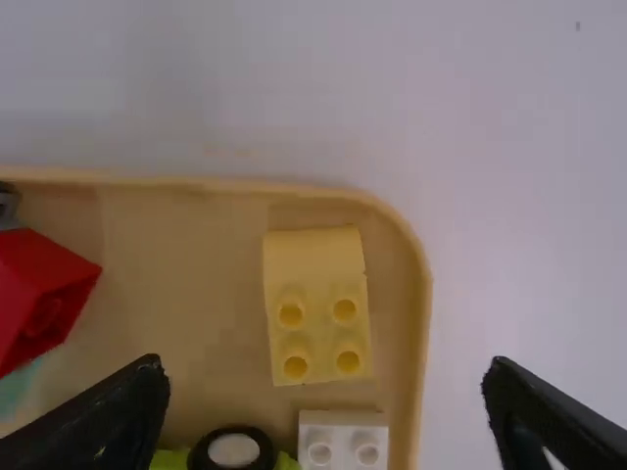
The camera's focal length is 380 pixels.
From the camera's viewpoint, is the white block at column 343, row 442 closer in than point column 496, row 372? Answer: no
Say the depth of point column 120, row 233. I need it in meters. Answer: 0.136 meters
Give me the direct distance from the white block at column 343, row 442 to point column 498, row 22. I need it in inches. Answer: 6.2 inches
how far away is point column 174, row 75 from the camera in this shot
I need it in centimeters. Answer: 13.3 centimeters
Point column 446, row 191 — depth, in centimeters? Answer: 13.9 centimeters
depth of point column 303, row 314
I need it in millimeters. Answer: 118 millimeters
